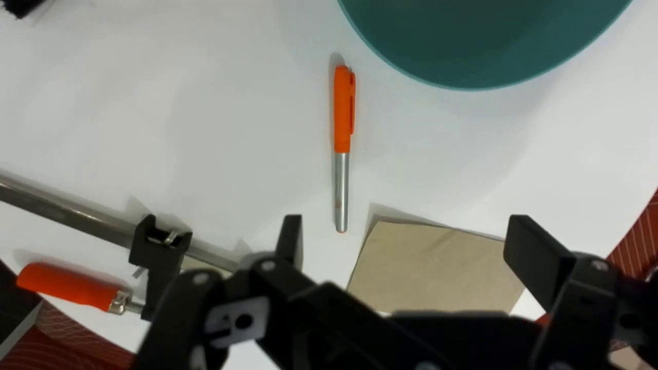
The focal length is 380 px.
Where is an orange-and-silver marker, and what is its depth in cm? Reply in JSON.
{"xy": [343, 76], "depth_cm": 27.0}
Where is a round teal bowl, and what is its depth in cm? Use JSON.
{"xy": [464, 44], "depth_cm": 25.4}
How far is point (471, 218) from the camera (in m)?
0.334
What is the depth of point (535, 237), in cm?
13.6
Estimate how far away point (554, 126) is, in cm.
29.7
